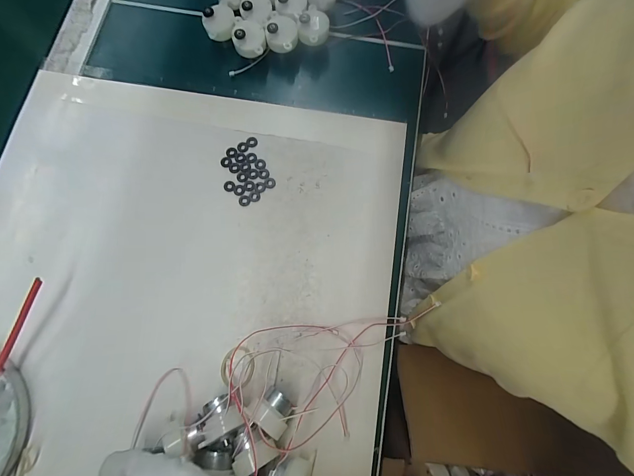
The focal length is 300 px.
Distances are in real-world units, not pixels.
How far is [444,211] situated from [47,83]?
1.350ft

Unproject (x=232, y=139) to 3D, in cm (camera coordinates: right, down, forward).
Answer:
(-8.3, -9.6, 29.5)

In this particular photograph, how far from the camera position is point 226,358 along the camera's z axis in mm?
250

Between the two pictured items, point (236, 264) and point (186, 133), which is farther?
point (186, 133)

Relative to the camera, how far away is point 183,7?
332 millimetres

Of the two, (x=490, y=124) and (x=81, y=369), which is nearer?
(x=490, y=124)

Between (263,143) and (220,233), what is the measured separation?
99 millimetres

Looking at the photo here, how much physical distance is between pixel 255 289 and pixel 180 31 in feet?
0.960

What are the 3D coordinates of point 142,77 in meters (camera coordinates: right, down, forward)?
(-0.180, -0.165, 0.310)

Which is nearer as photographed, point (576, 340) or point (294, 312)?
point (576, 340)

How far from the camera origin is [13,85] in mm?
711

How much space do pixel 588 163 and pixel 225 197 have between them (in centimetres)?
26.2

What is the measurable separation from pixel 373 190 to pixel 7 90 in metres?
0.939

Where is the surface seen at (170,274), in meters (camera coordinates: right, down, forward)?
(-0.131, 0.032, 0.269)

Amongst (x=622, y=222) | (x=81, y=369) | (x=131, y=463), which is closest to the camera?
(x=622, y=222)

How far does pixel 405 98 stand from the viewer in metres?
0.306

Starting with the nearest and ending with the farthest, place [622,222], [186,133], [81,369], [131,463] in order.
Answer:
1. [622,222]
2. [131,463]
3. [81,369]
4. [186,133]

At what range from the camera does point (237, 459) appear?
216 millimetres

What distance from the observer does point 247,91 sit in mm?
308

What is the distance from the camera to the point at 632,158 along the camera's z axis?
14.7 centimetres

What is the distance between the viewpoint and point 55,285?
262mm

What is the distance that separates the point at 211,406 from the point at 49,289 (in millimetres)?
178

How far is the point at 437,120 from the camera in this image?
0.488m
